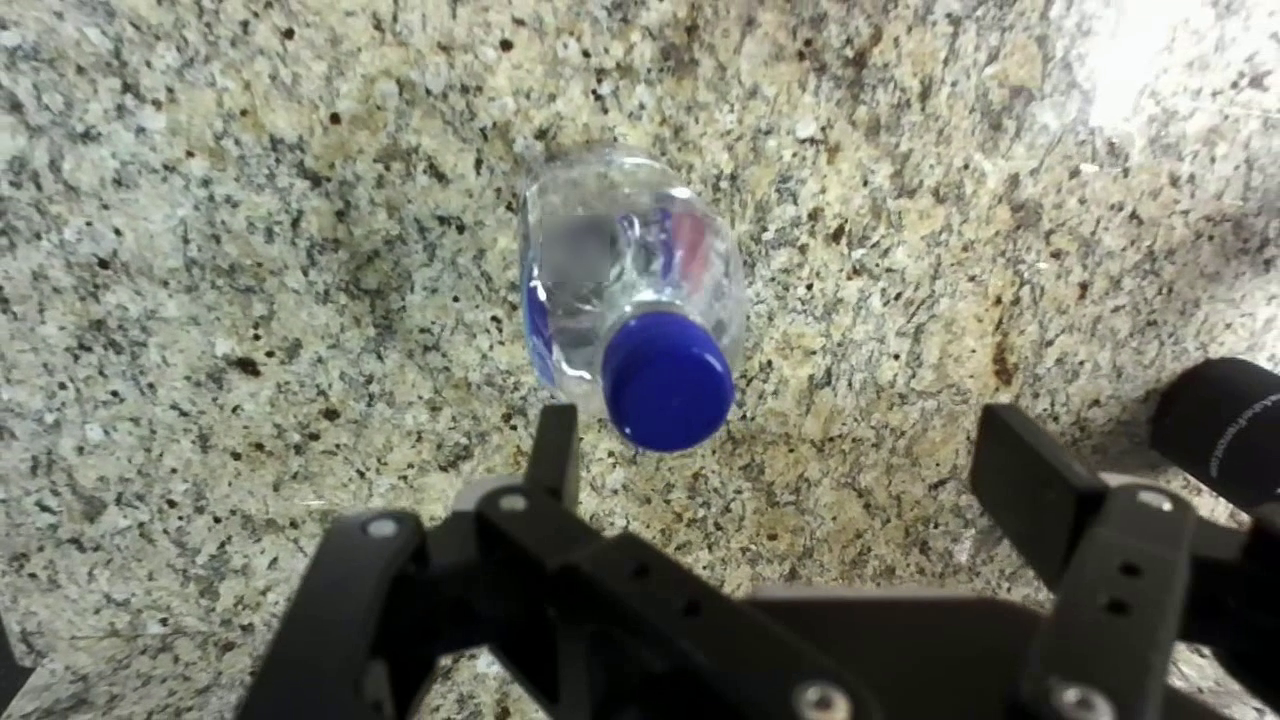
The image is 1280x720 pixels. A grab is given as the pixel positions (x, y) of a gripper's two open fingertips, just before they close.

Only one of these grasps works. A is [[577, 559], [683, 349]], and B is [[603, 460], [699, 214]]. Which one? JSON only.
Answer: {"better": "B", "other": "finger_hits_object"}

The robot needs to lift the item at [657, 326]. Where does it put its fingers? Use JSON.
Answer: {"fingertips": [[588, 431], [757, 305]]}

